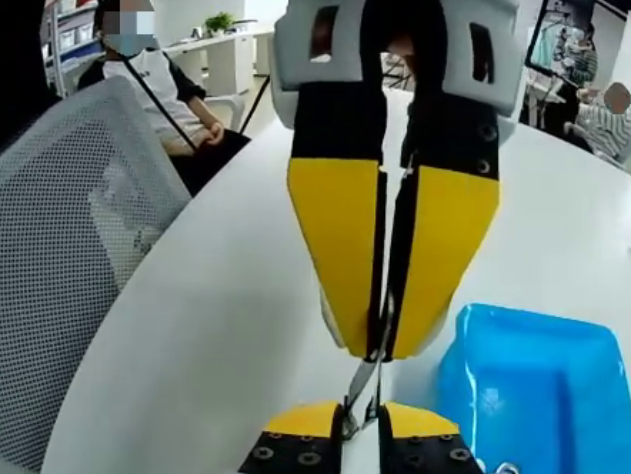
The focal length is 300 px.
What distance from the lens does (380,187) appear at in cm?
6.7

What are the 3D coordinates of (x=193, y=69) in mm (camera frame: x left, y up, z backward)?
(1467, 1937, -2894)

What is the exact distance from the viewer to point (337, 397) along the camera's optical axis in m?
0.154

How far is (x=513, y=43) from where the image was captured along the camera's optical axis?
0.064m

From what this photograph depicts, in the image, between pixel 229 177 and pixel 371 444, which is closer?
pixel 371 444

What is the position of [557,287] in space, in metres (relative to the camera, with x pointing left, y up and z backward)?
(-0.221, -0.042, -0.209)

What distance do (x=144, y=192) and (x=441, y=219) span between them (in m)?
0.283

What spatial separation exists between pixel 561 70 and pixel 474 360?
2.097 metres

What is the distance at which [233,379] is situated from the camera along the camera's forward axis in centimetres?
16.1

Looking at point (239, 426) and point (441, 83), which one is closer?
point (441, 83)

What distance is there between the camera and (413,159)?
0.222ft

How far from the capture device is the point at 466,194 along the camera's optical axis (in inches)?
2.45

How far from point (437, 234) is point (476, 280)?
18.7 cm

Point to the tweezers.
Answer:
[371,374]

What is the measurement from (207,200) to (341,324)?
26.2 centimetres

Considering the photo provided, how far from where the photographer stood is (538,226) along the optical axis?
0.276 m

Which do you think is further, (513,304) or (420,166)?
(513,304)

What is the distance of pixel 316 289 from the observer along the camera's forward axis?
0.696 ft
